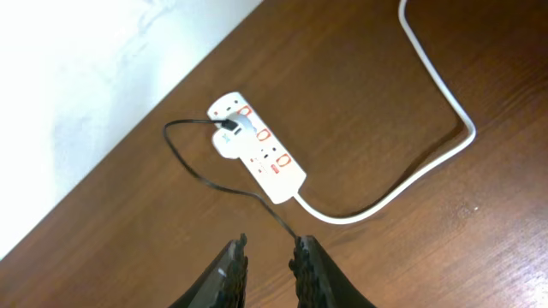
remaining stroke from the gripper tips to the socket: 32.1 cm
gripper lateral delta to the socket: 0.6 cm to the left
